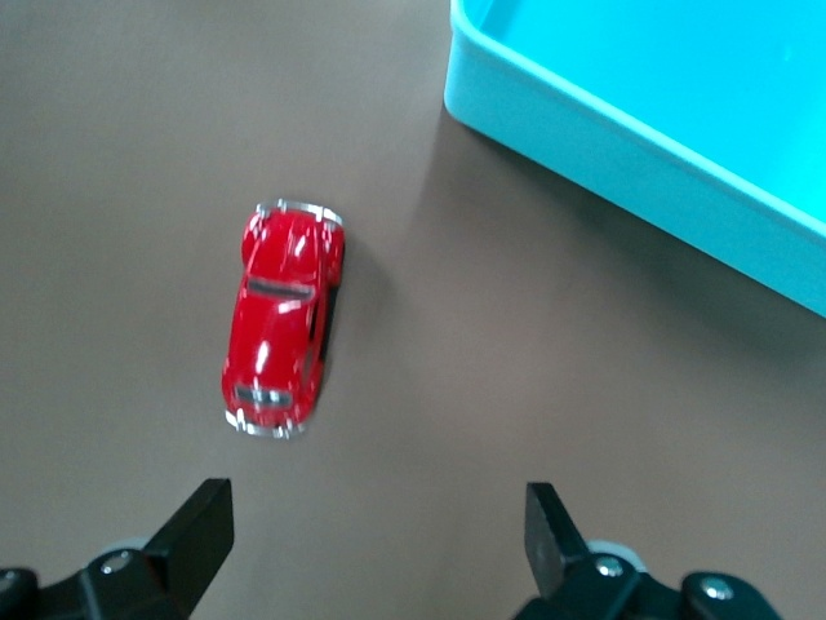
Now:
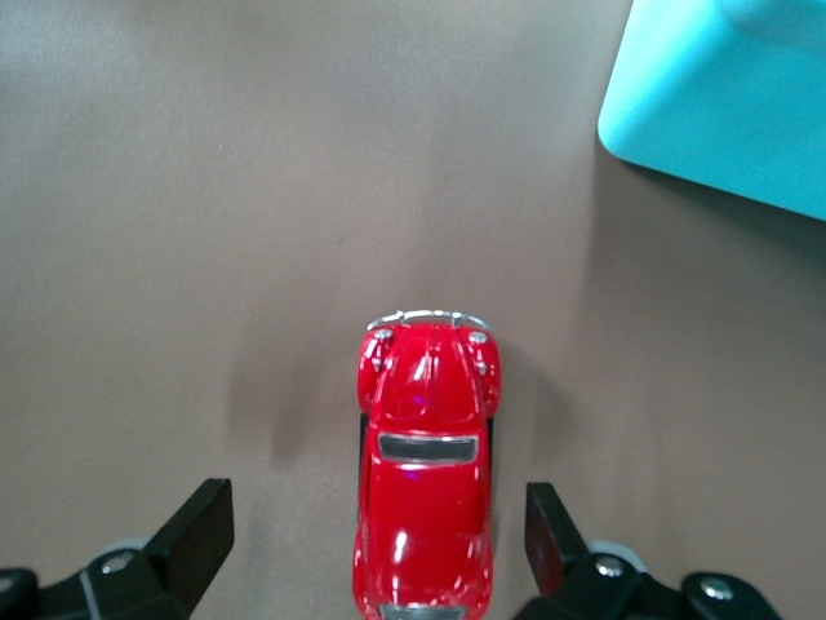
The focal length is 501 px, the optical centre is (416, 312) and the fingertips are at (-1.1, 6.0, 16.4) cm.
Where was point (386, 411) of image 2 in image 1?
[256, 264]
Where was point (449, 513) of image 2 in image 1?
[286, 333]
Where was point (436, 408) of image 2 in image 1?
[290, 265]
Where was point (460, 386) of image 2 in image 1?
[309, 255]
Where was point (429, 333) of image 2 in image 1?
[295, 217]
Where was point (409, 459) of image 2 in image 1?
[266, 295]
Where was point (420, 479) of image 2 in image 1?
[271, 307]
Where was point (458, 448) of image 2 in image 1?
[300, 292]
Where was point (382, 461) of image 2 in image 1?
[248, 296]
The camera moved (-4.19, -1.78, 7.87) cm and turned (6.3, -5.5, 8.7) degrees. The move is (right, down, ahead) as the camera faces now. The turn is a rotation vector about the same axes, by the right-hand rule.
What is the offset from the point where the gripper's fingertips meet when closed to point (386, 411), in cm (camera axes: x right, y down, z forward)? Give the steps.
In image 1: (256, 264)
Lens distortion: small
Without the rotation = (256, 264) rotated by (-6.3, 5.5, -8.7) degrees = (307, 340)
Disparity in x = 307 - 386 = -79 px
Pixels from centre = 307 - 416 = -109 px
Depth = (focal length * move right - pixels from centre * move ahead) / disparity = (501 * (-4.19) - (-109) * 7.87) / (-79) = (-2099.19 - (-857.83)) / (-79) = -1241.36 / (-79) = 15.7 cm
Right of the camera = (x - centre x) * depth / focal length = (386 - 416) * 15.7 / 501 = -0.9 cm
Down from the camera = (y - centre y) * depth / focal length = (411 - 312) * 15.7 / 501 = 3.1 cm
Offset = (right, down, depth) - fingertips = (-0.9, 3.1, 15.7) - (-1.1, 6.0, 16.4) = (0.2, -2.9, -0.7) cm
Between the fingers? no
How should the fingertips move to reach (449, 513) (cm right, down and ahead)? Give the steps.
In image 1: (286, 333)
Lens distortion: small
Without the rotation = (286, 333) rotated by (-6.3, 5.5, -8.7) degrees = (344, 403)
Disparity in y = 403 - 513 = -110 px
Pixels from centre = 403 - 312 = 91 px
Depth = (focal length * move down - pixels from centre * move ahead) / disparity = (501 * (-1.78) - 91 * 7.87) / (-110) = (-891.78 - 716.17) / (-110) = -1607.95 / (-110) = 14.6 cm
Right of the camera = (x - centre x) * depth / focal length = (449 - 416) * 14.6 / 501 = 1.0 cm
Down from the camera = (y - centre y) * depth / focal length = (513 - 312) * 14.6 / 501 = 5.9 cm
Offset = (right, down, depth) - fingertips = (1.0, 5.9, 14.6) - (-1.1, 6.0, 16.4) = (2.1, -0.1, -1.8) cm
Between the fingers? maybe
